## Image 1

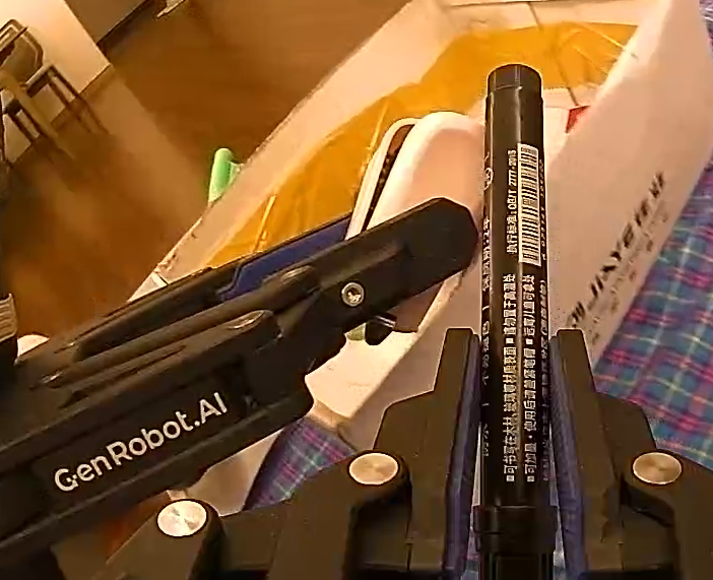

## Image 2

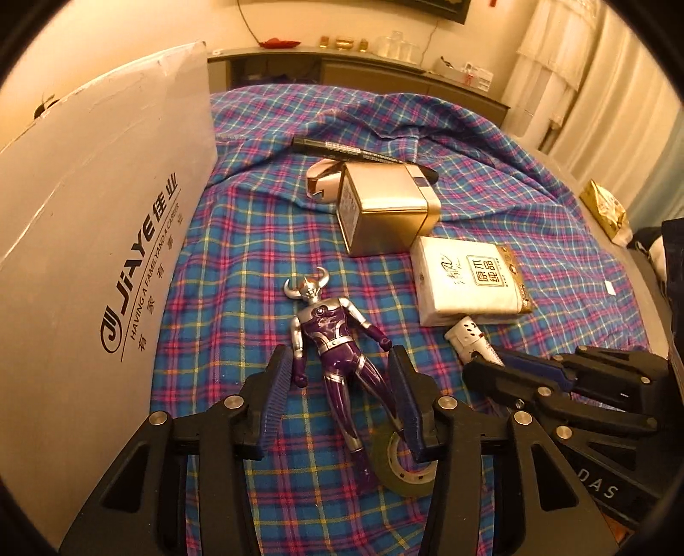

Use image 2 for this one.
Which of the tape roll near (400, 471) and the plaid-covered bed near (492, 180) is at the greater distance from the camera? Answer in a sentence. Of the tape roll near (400, 471) and the plaid-covered bed near (492, 180), the one with the larger depth is the plaid-covered bed.
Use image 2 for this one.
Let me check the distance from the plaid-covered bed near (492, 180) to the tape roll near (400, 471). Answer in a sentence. In the real scene, the plaid-covered bed near (492, 180) and the tape roll near (400, 471) are separated by 30.0 cm, point to point.
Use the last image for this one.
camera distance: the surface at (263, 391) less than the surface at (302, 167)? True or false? True
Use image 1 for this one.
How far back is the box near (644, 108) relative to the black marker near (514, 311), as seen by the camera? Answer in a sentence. The camera's distance to the box near (644, 108) is greater than its distance to the black marker near (514, 311) by 15.1 cm.
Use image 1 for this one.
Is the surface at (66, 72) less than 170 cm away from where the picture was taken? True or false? False
